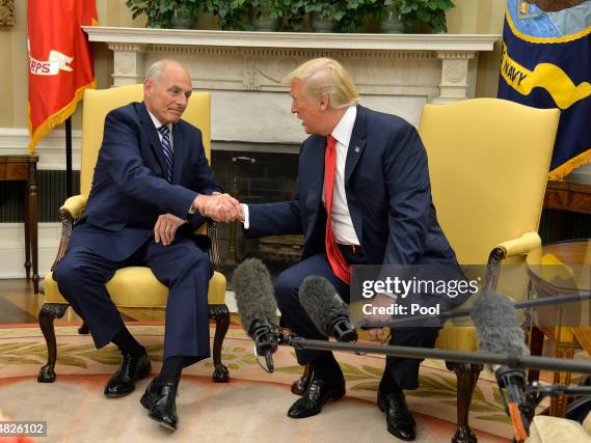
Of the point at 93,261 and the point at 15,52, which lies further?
the point at 15,52

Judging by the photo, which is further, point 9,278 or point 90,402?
point 9,278

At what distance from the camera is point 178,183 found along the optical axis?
122 inches

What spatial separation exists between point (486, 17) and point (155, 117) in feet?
7.76

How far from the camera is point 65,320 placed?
3.88 m

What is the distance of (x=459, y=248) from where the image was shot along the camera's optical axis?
2907 millimetres

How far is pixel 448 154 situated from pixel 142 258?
1.29m

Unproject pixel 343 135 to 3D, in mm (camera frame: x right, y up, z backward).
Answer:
(168, 303, -2630)

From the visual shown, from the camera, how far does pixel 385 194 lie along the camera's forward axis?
2.59 m

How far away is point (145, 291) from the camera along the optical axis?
283 centimetres

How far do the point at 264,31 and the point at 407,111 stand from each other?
98cm

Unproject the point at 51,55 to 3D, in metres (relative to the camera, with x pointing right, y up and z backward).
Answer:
(-1.49, 1.01, -4.56)

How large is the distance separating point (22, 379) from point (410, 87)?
2741 mm

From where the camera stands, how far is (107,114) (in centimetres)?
307

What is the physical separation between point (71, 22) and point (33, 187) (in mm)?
1041

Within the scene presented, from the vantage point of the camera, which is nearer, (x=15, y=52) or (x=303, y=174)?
(x=303, y=174)

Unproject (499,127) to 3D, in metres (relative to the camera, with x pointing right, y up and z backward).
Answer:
(0.79, 0.37, -2.91)

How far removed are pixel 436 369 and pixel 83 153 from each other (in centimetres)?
183

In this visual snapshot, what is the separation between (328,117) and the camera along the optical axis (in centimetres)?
258

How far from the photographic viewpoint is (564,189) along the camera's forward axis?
152 inches

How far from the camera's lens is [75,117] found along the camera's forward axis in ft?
16.1
